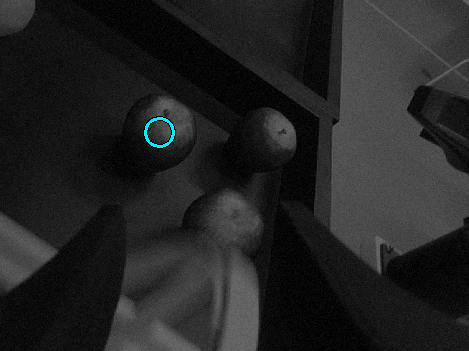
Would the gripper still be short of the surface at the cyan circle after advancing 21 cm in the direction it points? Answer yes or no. Yes
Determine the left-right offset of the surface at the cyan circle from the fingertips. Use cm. 3.7 to the left
